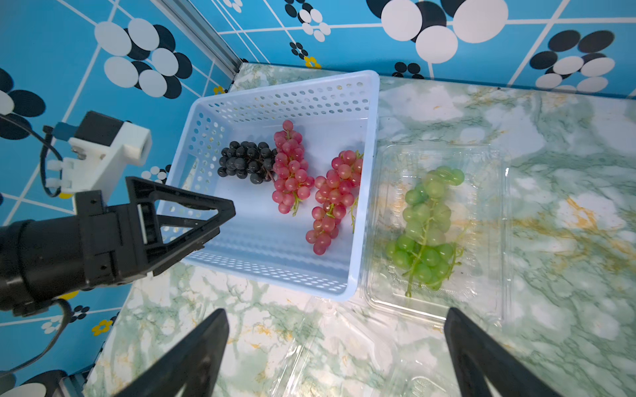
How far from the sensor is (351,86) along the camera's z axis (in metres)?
0.302

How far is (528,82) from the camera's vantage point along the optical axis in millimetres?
302

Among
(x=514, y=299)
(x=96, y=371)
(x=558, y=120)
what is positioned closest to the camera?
(x=514, y=299)

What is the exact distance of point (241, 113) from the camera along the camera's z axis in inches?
16.08

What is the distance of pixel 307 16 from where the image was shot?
353 mm

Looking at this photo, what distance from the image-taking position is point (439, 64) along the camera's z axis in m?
0.335

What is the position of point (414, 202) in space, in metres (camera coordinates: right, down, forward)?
(0.102, 0.010, 0.268)

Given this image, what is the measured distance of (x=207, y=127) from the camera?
16.10 inches

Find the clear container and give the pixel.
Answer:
(489, 205)

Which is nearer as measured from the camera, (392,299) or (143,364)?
(392,299)

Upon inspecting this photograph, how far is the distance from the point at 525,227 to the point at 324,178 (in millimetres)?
244

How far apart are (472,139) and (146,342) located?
0.610 metres

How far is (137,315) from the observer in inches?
16.41

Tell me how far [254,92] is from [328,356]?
36.7cm

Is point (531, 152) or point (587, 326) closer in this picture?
point (587, 326)

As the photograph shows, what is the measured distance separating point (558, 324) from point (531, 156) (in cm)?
16.9

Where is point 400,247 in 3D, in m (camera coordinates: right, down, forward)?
(0.082, 0.057, 0.259)

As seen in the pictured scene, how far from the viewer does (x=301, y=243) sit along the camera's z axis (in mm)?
333
